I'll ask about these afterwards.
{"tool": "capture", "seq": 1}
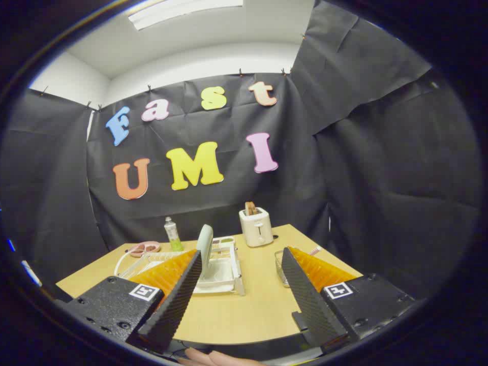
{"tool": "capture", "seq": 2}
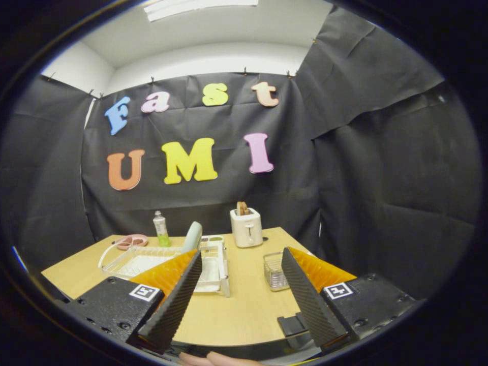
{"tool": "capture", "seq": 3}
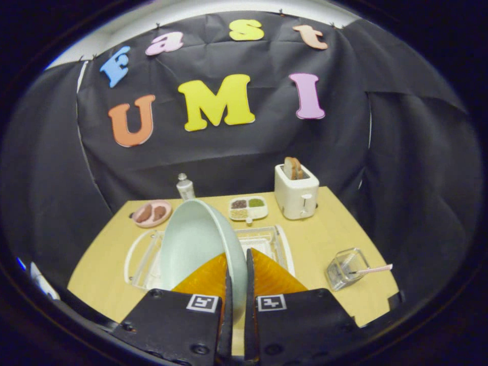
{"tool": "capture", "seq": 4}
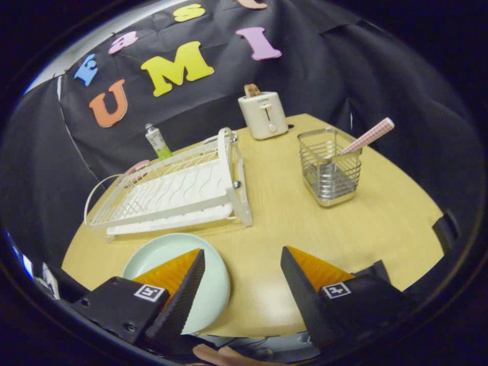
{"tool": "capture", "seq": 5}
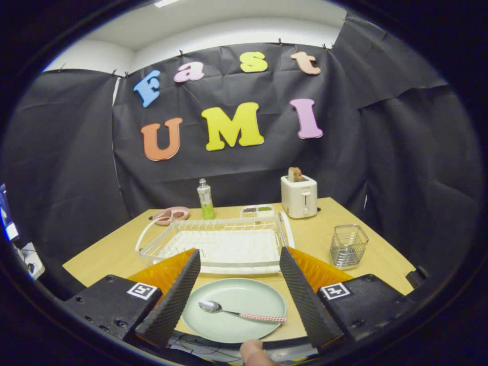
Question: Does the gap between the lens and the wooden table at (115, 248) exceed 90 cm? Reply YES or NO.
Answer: NO

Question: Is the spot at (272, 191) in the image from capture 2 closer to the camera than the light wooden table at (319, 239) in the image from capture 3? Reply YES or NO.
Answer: NO

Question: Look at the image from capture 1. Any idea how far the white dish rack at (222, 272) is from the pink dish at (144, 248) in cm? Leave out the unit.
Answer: 58.5

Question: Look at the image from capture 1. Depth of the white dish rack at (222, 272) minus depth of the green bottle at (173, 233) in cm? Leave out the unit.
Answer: -23.6

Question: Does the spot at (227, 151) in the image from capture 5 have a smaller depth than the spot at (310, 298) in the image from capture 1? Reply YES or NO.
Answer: NO

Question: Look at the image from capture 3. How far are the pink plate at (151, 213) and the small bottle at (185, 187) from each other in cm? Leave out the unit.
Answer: 28.3

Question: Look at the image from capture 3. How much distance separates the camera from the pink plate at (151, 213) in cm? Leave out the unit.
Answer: 68.3

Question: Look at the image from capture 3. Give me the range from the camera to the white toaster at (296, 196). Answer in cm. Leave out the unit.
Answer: 54.0

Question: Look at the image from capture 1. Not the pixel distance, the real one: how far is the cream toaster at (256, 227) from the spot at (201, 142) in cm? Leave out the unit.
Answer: 73.0

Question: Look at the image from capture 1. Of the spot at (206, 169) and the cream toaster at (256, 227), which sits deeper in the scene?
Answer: spot at (206, 169)

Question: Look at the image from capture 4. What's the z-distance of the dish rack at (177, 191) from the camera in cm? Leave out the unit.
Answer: 39.2

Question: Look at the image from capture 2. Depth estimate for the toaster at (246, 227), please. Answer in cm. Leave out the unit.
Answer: 66.9

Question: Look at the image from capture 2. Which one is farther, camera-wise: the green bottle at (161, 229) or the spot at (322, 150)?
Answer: spot at (322, 150)

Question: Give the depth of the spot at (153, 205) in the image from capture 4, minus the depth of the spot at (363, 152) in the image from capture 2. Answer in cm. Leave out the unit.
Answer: -25.0

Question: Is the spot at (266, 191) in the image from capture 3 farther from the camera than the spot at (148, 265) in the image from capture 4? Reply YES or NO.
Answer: YES

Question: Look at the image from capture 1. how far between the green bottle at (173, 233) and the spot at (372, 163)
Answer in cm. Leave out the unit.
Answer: 104.1

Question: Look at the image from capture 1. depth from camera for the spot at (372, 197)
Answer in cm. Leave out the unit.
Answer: 61.0

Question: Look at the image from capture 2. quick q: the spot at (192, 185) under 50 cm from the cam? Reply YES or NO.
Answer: NO

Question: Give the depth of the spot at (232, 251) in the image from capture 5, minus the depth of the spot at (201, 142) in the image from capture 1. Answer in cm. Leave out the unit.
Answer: -60.5

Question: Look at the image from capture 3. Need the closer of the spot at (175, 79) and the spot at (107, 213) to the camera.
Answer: spot at (175, 79)

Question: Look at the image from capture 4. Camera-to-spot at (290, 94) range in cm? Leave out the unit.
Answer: 70.1

